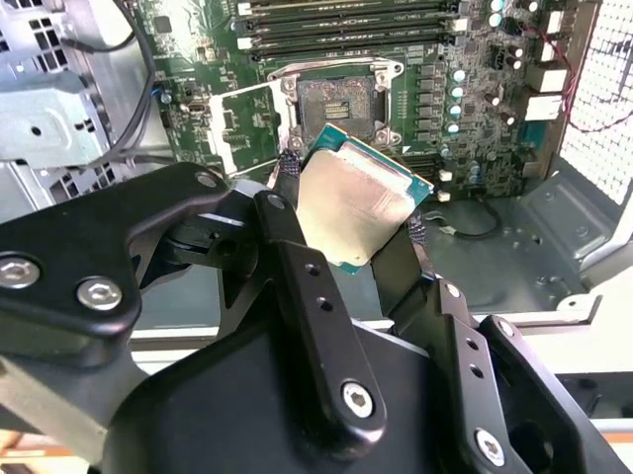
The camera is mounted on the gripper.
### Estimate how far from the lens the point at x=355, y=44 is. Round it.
11 inches.

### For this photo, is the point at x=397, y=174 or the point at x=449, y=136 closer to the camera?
The point at x=397, y=174.

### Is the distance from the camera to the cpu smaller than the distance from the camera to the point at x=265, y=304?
No.

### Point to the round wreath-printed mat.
Not in frame.

